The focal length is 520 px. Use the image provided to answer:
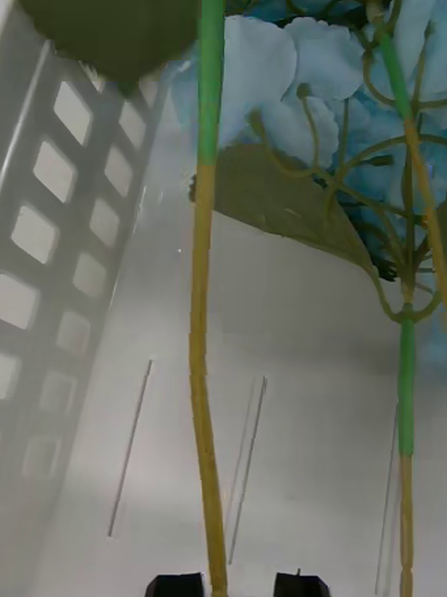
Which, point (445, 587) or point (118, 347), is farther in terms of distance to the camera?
point (118, 347)

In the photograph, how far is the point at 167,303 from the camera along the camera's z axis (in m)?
0.242

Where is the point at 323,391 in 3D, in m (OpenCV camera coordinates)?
(0.042, 0.040, 0.215)

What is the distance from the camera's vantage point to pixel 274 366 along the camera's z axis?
224 mm

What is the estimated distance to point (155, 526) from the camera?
20.4 cm

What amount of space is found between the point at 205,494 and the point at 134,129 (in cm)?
17.7

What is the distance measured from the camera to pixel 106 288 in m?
0.246

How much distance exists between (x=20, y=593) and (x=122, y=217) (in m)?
0.173

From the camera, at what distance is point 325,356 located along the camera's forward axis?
222 millimetres

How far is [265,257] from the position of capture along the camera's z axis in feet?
0.798

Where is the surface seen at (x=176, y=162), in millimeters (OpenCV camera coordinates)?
(-24, -69, 269)

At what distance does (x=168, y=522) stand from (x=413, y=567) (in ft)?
0.320

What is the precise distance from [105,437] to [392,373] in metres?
0.126

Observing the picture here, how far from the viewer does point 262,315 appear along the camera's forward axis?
0.768ft

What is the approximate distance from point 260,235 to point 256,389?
0.074m

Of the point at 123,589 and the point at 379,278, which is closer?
the point at 123,589

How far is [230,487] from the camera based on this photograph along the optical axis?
0.206m

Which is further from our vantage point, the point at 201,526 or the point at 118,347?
the point at 118,347

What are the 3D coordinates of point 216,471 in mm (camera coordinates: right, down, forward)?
(-3, 73, 212)

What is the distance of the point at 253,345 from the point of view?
22.9 centimetres

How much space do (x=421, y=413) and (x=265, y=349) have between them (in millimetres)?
71
